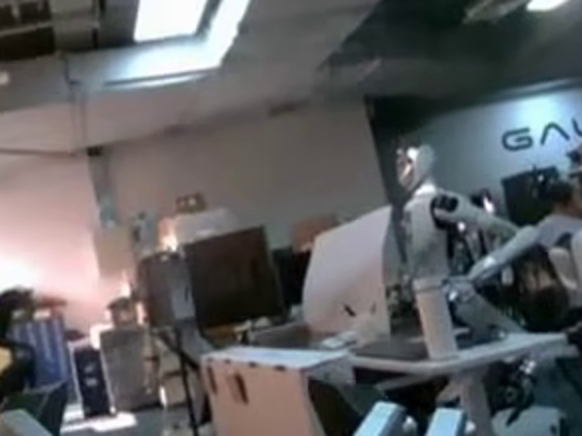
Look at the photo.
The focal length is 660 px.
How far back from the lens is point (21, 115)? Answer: approximately 642 centimetres
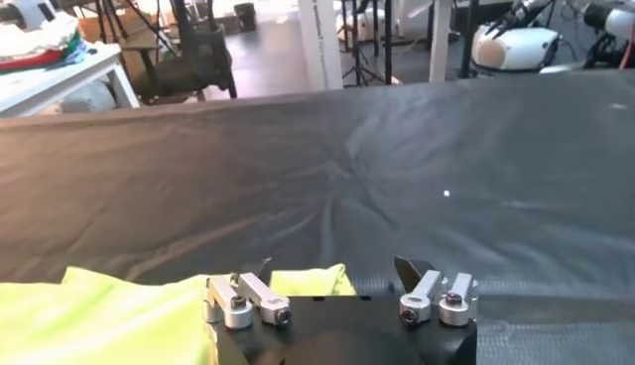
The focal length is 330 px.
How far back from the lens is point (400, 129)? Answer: approximately 41 centimetres
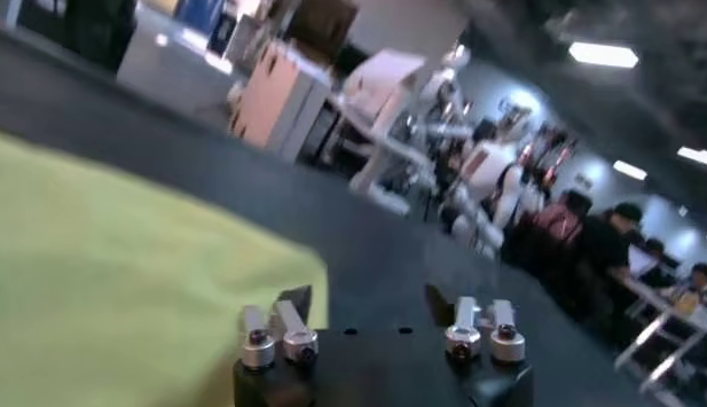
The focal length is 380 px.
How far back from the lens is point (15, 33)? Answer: approximately 44 centimetres
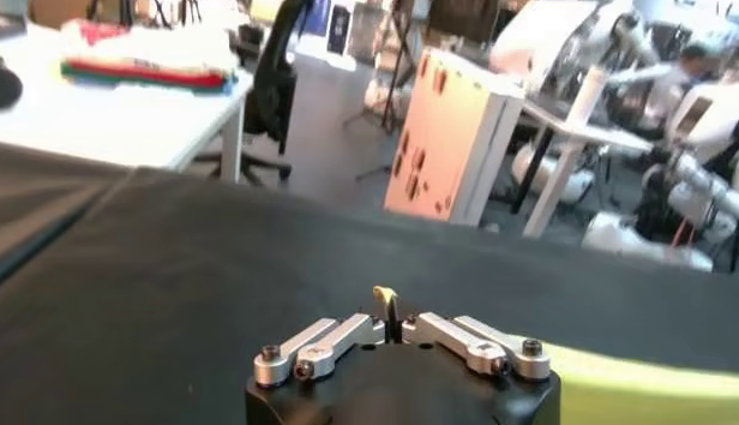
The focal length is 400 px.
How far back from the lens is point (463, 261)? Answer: approximately 49 centimetres
